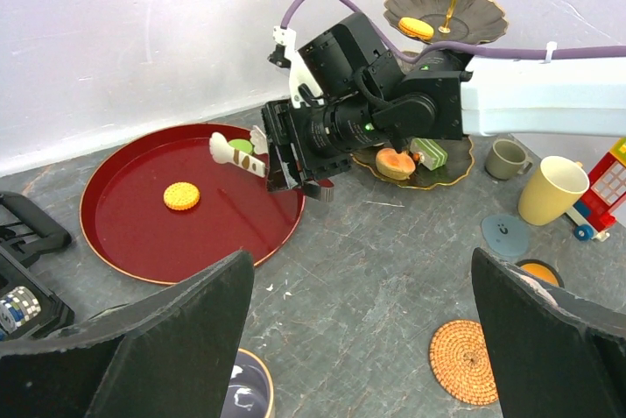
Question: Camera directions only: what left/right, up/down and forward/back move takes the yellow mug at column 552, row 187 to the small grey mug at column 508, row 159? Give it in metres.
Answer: Left: 0.017 m, then up: 0.062 m, then forward: 0.140 m.

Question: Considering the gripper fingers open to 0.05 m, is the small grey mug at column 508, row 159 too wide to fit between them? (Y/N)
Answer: Y.

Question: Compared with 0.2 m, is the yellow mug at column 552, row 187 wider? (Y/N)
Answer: N.

